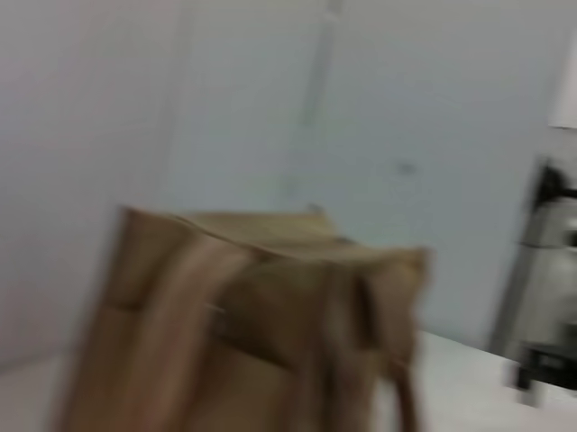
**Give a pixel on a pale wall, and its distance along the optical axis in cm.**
(270, 99), 88.1 centimetres

